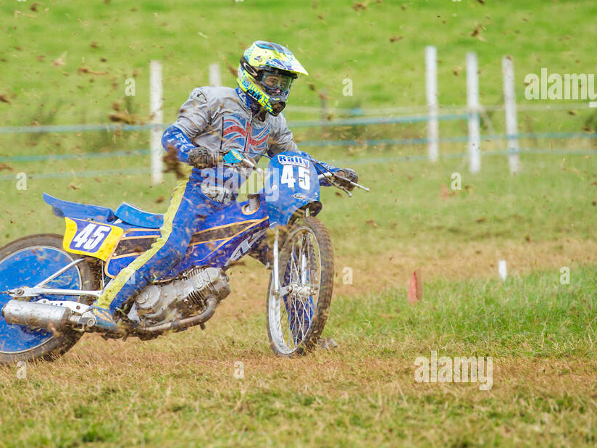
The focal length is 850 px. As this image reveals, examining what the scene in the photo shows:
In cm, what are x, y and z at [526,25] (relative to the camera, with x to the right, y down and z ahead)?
(676, -592, 2591)

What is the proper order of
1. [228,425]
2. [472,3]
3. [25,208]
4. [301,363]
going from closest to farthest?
[228,425], [301,363], [25,208], [472,3]

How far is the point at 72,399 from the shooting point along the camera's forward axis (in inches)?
196

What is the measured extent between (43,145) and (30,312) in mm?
11841

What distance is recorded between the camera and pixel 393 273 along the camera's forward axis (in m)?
10.3

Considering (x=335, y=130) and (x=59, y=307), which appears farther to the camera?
(x=335, y=130)

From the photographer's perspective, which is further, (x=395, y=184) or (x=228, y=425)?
(x=395, y=184)

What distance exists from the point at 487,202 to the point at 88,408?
10.9 m

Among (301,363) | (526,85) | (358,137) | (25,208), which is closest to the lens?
(301,363)

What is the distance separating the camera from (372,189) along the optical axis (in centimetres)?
1553

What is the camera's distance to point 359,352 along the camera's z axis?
643 centimetres

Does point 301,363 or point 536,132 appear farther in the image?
point 536,132

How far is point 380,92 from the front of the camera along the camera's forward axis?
928 inches

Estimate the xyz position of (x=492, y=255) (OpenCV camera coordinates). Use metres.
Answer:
(2.47, 0.40, 11.14)

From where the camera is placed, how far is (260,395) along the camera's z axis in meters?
4.99

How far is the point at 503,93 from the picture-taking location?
21399 mm

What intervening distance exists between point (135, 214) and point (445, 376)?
251cm

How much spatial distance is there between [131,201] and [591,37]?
17186 mm

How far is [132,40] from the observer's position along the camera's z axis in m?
24.3

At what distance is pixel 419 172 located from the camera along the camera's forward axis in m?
17.0

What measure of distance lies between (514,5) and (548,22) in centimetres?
123

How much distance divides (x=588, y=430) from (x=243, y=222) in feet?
8.95

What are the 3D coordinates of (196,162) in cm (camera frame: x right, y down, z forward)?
(-69, -41, 574)
